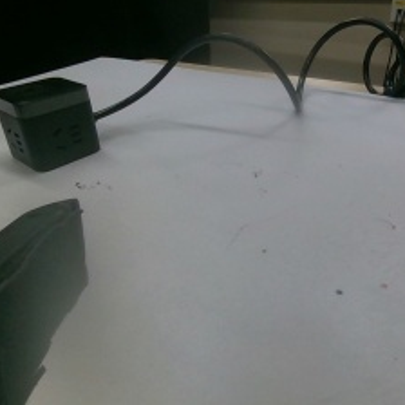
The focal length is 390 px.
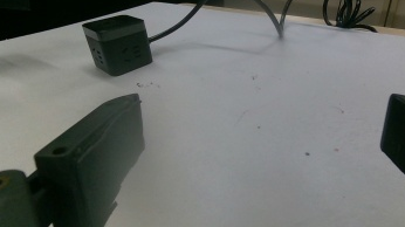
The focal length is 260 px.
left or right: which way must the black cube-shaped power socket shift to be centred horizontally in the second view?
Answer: right
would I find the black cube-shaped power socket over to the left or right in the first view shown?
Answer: left
